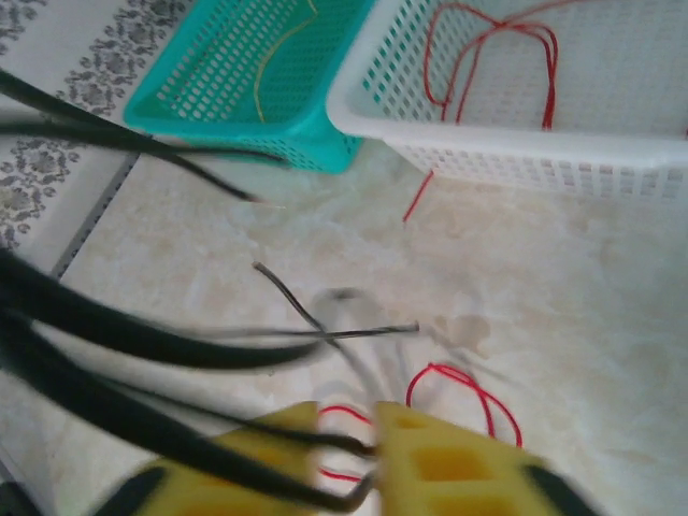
(1) Give me the range from the camera to point (259, 131). [mm] Answer in JSON.
Solution: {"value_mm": 315}
(2) From the camera's point of view, which is nearer: point (280, 220) or point (441, 44)? Answer in JSON.
Solution: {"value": "point (441, 44)"}
(3) how far point (441, 44) from point (683, 269)
[mm] Answer in JSON.
Solution: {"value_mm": 251}
(4) Next, the distance between point (57, 445) and point (280, 220). [mm] Answer in JSON.
Solution: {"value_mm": 315}
(5) How far into the scene is point (212, 38), counting from the camera, in mm? Answer in JSON.
Solution: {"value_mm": 483}
(6) camera-to-point (57, 445) minus camera-to-point (400, 149), in mm? Answer in JSON.
Solution: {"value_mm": 112}
